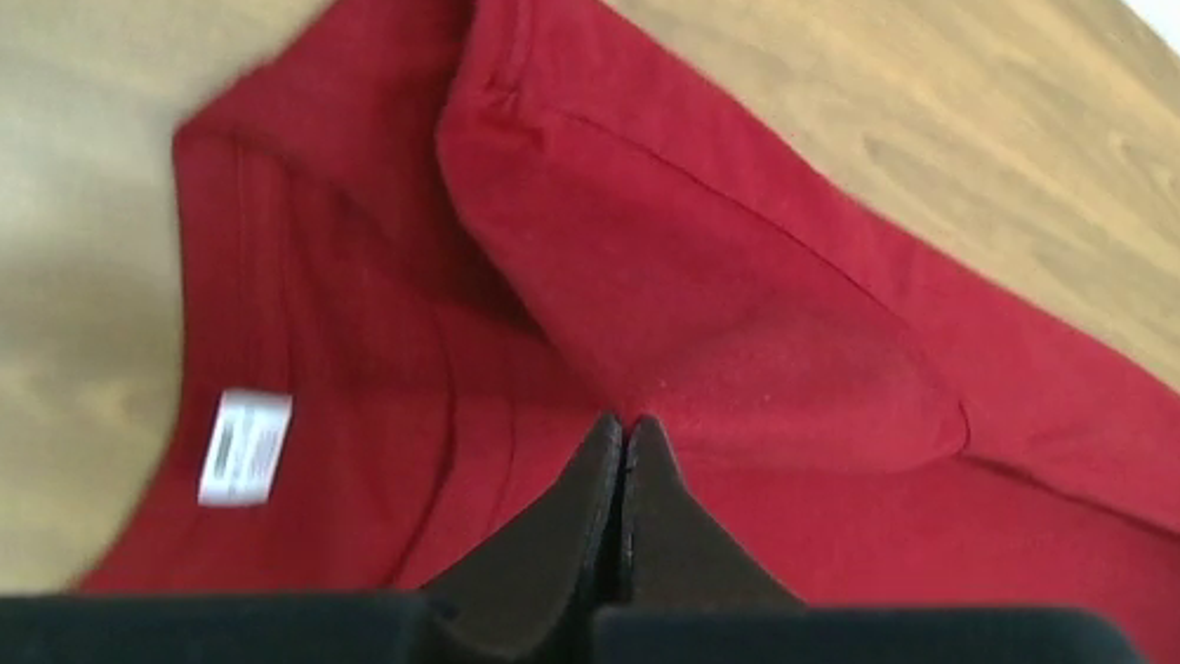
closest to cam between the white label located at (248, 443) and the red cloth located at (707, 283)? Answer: It looks like the white label is nearer.
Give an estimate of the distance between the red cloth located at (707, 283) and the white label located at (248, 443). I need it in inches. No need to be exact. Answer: 6 inches
